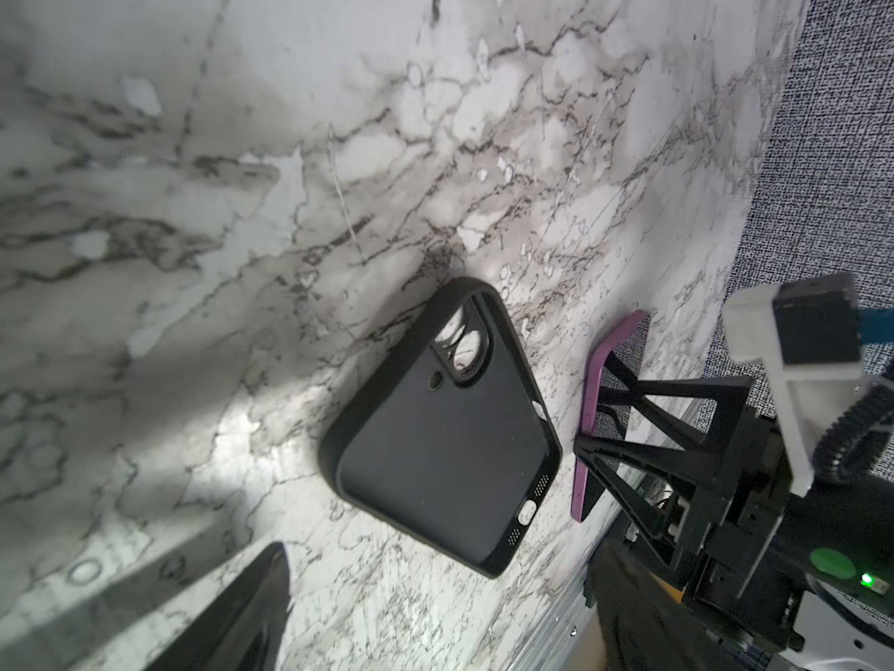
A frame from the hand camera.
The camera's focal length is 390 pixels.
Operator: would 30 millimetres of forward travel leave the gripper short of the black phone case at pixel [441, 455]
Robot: Yes.
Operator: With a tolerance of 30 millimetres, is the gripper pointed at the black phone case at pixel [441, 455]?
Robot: Yes.
